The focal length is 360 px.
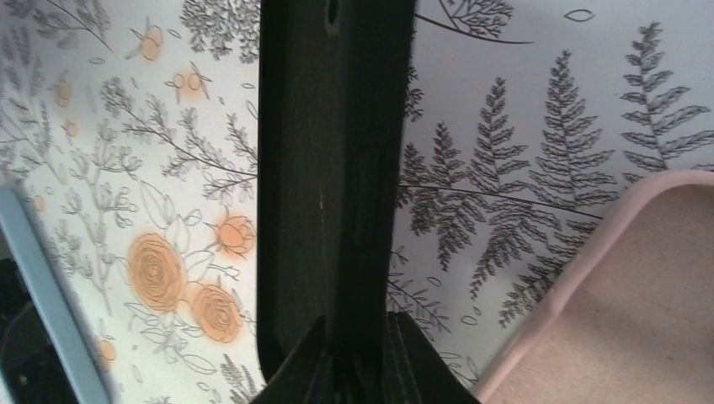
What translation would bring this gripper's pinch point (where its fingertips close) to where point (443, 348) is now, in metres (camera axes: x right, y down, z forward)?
(0.027, 0.016, 0.029)

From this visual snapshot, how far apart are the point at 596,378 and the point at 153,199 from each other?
18.7cm

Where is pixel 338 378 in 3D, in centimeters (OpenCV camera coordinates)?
(-0.4, 3.4, 7.1)

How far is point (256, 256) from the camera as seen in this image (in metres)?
0.15

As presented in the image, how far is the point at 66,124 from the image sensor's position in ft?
0.62

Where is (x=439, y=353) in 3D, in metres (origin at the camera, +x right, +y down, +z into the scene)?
(0.028, 0.051, 0.125)

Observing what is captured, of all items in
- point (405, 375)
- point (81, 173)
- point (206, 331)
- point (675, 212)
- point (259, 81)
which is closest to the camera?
point (405, 375)

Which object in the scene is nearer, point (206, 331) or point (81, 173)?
point (206, 331)

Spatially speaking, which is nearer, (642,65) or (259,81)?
(642,65)

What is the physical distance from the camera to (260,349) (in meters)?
0.16

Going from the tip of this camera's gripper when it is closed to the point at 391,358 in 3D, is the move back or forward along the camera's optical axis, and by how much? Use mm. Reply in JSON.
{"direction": "back", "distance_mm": 26}

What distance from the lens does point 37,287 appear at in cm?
19.9

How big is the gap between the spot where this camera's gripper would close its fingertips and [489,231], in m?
0.05

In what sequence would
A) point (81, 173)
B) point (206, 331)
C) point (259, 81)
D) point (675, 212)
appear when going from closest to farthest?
point (675, 212), point (259, 81), point (206, 331), point (81, 173)

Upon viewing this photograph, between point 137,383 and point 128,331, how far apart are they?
2.9cm

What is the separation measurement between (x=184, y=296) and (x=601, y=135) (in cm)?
17.7

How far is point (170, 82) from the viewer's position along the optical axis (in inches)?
6.19

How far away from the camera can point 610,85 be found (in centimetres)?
9.7

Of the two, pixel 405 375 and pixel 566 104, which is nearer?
pixel 405 375

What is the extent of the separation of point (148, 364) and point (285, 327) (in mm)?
96

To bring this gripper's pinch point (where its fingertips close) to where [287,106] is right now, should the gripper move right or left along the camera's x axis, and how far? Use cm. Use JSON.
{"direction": "left", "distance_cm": 2.8}

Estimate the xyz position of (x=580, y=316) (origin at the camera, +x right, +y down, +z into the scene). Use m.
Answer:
(0.064, 0.032, 0.104)

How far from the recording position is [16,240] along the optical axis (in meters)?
0.20

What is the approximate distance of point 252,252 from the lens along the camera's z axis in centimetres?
15.1

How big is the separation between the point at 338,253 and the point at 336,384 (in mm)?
30

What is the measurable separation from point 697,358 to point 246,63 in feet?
0.56

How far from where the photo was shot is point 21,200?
0.21m
